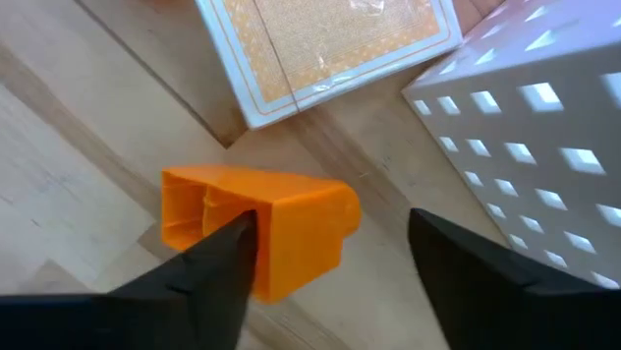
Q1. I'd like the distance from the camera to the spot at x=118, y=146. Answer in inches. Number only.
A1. 5.2

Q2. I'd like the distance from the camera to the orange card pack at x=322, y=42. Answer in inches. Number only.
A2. 4.6

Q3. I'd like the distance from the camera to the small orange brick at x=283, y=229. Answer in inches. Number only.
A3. 3.7

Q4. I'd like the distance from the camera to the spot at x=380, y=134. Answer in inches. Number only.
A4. 5.7

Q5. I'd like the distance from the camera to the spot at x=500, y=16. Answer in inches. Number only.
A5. 4.9

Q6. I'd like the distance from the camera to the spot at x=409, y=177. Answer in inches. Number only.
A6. 5.9

